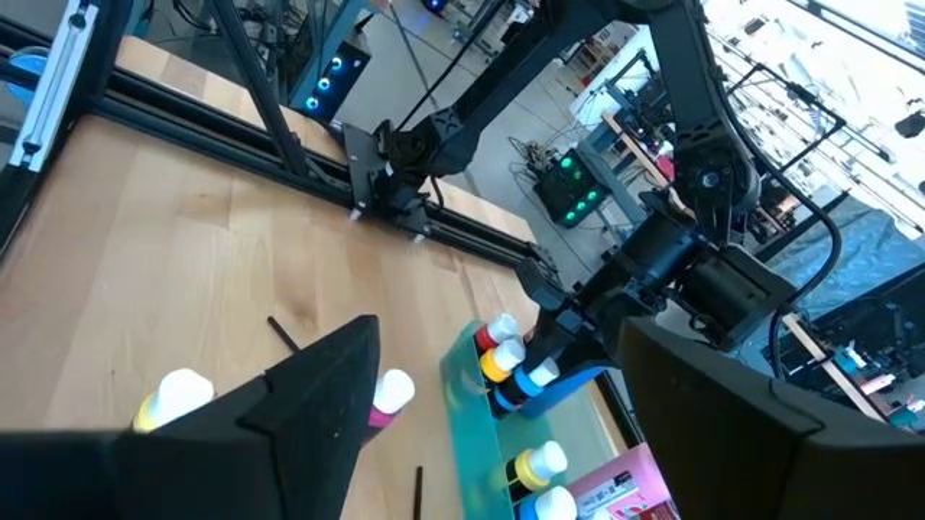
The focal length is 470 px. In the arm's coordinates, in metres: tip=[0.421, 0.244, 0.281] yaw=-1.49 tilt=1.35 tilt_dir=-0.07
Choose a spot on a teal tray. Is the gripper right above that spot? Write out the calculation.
Teal tray: pixel (489, 439)
Going straight down, the gripper lands: below the image
Error right in the image ≈ 0.191 m
Error up in the image ≈ 0.175 m
Image right, in the arm's axes = (cos(yaw), sin(yaw)) = (cos(-1.49), sin(-1.49)) = (0.081, -0.997)
Image up, in the arm's axes = (-sin(yaw), cos(yaw)) = (0.997, 0.081)
Move = error right × image right + error up × image up = 0.191 × (0.081, -0.997) + 0.175 × (0.997, 0.081) = (0.190, -0.176) m
Goal = tip + move = (0.421, 0.244) + (0.190, -0.176) = (0.611, 0.068) m
Length of the move = √(0.190² + (-0.176)²) = 0.259 m
Lined up (within 0.02 m)? 0.259 ≥ 0.02, so no
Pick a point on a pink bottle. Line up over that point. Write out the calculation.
Pink bottle: pixel (622, 488)
Going straight down, the gripper lands: below the image
Error right in the image ≈ 0.310 m
Error up in the image ≈ 0.146 m
Image right, in the arm's axes = (cos(yaw), sin(yaw)) = (cos(-1.49), sin(-1.49)) = (0.081, -0.997)
Image up, in the arm's axes = (-sin(yaw), cos(yaw)) = (0.997, 0.081)
Move = error right × image right + error up × image up = 0.310 × (0.081, -0.997) + 0.146 × (0.997, 0.081) = (0.171, -0.297) m
Goal = tip + move = (0.421, 0.244) + (0.171, -0.297) = (0.592, -0.053) m
Length of the move = √(0.171² + (-0.297)²) = 0.343 m
Lined up already (within 0.02 m)? 0.343 ≥ 0.02, so no
